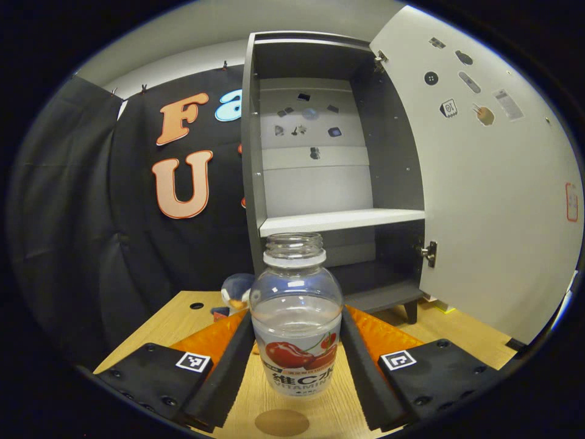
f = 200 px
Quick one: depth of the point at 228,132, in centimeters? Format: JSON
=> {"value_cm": 77.8}
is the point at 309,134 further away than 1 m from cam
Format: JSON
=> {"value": false}
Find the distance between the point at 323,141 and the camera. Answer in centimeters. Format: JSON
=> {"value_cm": 62.0}
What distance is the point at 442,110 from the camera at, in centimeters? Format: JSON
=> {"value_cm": 23.1}
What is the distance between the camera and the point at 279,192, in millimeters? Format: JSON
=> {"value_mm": 620}
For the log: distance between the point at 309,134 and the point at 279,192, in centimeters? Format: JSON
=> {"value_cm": 25.2}
